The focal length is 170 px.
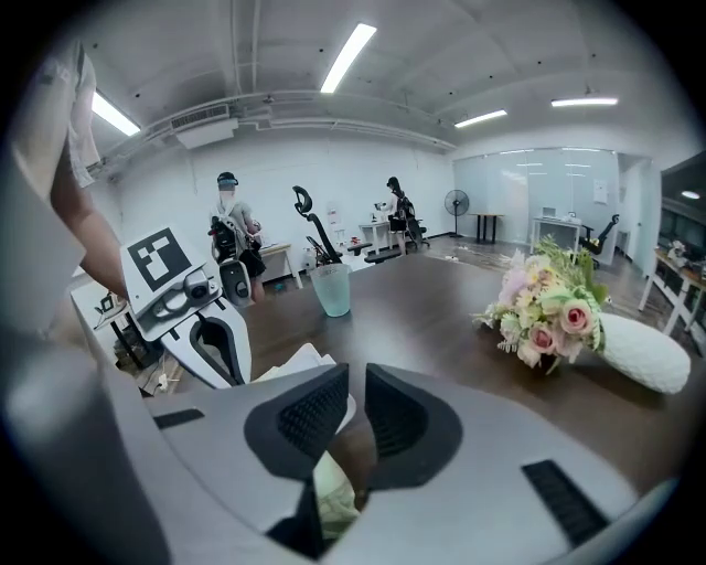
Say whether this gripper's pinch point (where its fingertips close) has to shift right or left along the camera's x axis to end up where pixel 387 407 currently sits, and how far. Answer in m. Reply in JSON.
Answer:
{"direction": "right", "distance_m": 0.024}

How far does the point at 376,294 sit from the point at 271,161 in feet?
11.857

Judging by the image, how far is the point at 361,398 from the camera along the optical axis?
173mm

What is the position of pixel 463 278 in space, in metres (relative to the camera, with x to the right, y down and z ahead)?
(0.293, -0.012, 0.410)

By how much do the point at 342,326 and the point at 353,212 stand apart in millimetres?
3548

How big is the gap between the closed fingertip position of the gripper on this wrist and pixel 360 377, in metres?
0.120

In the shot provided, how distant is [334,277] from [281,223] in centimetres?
320.0

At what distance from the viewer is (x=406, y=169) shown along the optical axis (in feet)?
12.263

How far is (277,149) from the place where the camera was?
254.1 cm

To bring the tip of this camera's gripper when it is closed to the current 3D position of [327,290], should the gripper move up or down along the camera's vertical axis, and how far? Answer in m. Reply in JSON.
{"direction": "up", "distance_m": 0.037}

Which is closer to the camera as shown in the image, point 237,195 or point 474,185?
point 237,195

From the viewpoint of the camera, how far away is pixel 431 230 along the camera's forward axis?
14.842ft

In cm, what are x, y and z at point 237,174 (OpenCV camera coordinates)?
(-222.2, -201.7, 238.7)

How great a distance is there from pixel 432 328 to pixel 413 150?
17.040 feet

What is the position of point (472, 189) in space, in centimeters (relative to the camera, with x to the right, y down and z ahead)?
(338.3, -273.6, 390.0)

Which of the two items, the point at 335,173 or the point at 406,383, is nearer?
the point at 406,383

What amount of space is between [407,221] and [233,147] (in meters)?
3.702

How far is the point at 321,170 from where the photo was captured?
299.6 cm

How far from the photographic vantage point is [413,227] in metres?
3.153

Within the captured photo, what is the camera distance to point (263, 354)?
0.269 metres

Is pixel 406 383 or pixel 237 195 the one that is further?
pixel 237 195

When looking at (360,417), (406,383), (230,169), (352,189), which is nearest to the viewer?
(406,383)

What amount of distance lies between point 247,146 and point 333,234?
2.499 meters

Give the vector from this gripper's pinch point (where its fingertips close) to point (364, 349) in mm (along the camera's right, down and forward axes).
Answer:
(19, 52, 145)

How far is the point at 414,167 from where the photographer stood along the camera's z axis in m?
3.811

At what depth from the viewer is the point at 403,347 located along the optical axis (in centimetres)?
24.0

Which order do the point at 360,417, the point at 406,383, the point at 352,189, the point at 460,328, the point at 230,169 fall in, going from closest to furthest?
the point at 406,383
the point at 360,417
the point at 460,328
the point at 230,169
the point at 352,189
